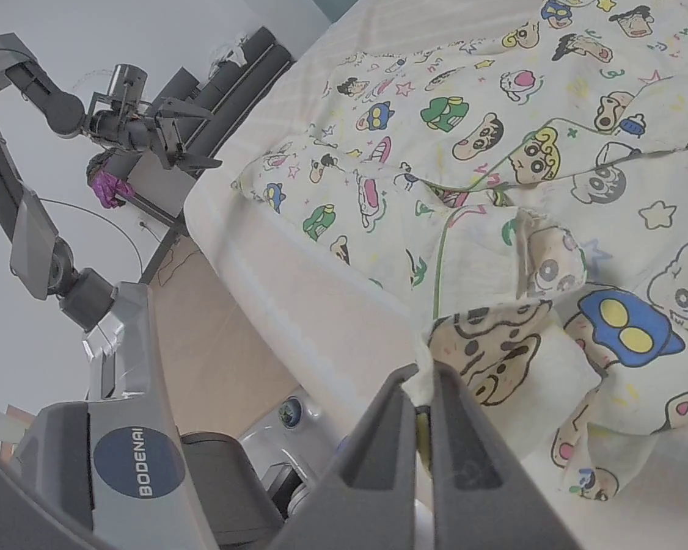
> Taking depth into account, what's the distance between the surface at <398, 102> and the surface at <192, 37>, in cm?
around 232.3 cm
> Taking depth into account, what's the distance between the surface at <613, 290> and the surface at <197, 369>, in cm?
around 158.7 cm
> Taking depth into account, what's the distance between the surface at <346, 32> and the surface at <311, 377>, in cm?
around 88.3 cm
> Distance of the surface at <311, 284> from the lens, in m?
around 0.320 m
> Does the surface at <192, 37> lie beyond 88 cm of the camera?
yes
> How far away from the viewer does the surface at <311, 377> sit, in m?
around 0.277 m
